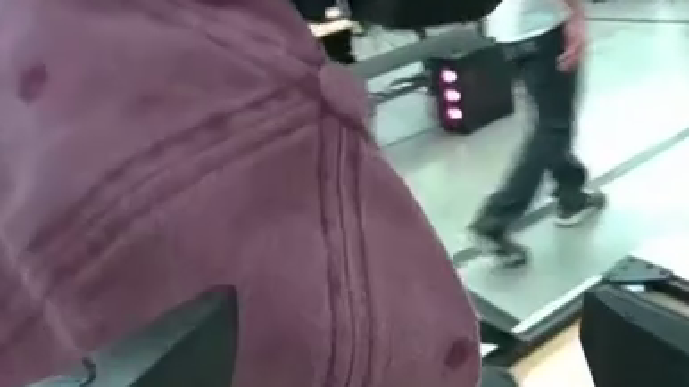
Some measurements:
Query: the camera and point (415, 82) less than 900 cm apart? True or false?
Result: true
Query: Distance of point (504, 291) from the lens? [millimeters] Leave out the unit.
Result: 2017
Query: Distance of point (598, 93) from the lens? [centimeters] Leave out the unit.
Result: 351.0
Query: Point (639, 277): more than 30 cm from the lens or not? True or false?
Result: true
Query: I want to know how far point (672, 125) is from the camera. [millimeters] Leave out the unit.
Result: 2842
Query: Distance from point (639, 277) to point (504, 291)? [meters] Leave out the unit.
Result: 1.413
